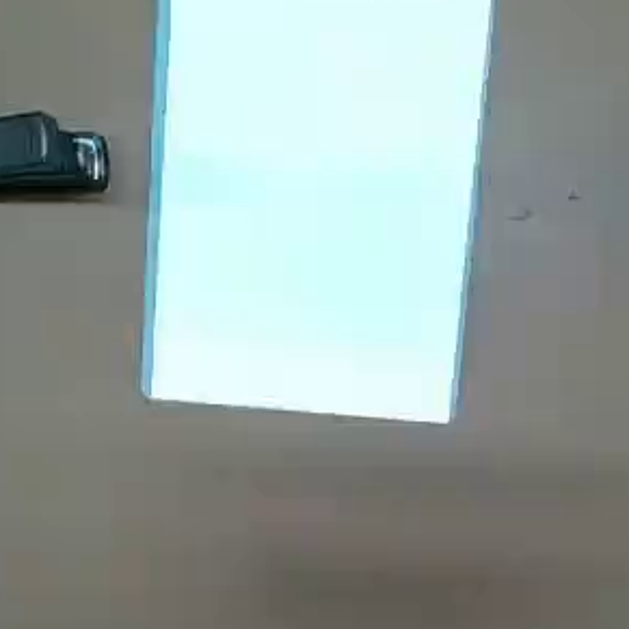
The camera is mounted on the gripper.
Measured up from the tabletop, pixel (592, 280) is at 0.0 cm.
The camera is 58.4 cm above the tabletop.
